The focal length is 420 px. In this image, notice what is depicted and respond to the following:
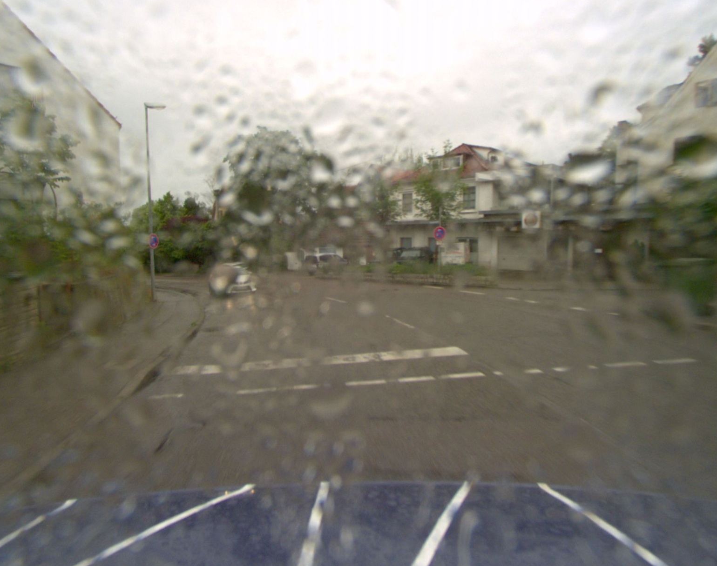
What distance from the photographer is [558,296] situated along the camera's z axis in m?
16.9

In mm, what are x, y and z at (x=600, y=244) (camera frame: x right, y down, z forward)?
(13383, -2155, 24785)

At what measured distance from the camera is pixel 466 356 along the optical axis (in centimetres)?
765

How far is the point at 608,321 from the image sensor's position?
416 inches

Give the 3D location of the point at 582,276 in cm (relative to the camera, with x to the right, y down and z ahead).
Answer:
(1276, -45, 2548)

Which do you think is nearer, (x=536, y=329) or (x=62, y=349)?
(x=62, y=349)

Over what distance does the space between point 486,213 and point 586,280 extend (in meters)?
7.71

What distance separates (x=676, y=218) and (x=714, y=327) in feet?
47.7

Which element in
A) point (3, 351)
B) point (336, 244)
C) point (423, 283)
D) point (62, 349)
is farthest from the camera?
point (336, 244)

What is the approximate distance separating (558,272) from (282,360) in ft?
77.3

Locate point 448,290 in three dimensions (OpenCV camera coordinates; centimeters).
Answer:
(379, 31, 1868)

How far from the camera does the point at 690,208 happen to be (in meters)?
18.9

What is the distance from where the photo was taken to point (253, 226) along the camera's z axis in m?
41.9

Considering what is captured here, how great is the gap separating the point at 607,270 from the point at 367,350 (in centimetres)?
2126

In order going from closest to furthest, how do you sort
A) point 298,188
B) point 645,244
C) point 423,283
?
1. point 423,283
2. point 645,244
3. point 298,188

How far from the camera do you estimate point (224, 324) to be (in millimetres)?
12024

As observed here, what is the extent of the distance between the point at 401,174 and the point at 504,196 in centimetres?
2684

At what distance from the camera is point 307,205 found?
49923mm

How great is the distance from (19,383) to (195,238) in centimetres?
4080

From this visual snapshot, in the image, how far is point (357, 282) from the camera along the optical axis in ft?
81.3

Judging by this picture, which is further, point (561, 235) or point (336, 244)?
point (336, 244)

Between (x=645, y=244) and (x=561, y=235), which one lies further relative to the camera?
(x=561, y=235)

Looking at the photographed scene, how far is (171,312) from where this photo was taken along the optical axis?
1405 cm
